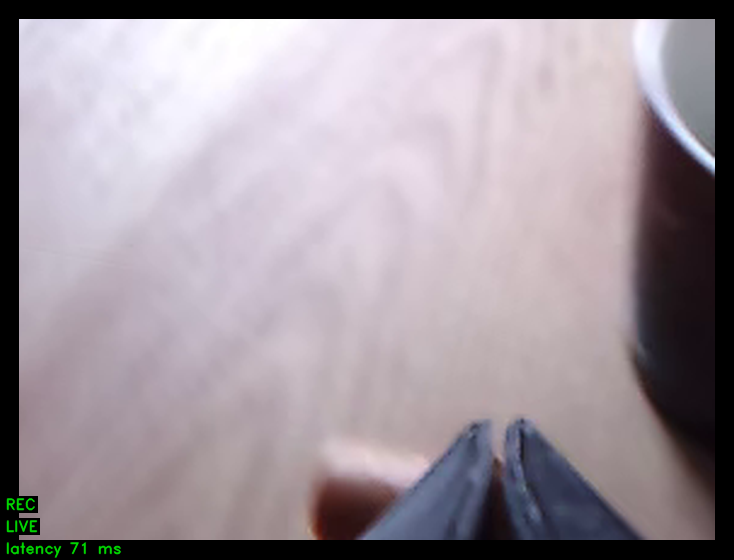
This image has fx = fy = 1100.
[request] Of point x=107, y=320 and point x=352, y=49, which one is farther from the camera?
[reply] That would be point x=352, y=49.
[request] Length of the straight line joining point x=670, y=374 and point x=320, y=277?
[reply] Around 8.4 centimeters, point to point.
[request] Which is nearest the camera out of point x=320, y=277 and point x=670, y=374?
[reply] I'd say point x=670, y=374.
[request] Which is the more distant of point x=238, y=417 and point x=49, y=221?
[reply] Point x=49, y=221 is the more distant one.
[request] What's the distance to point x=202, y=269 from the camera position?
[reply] Roughly 26.2 centimeters from the viewpoint.
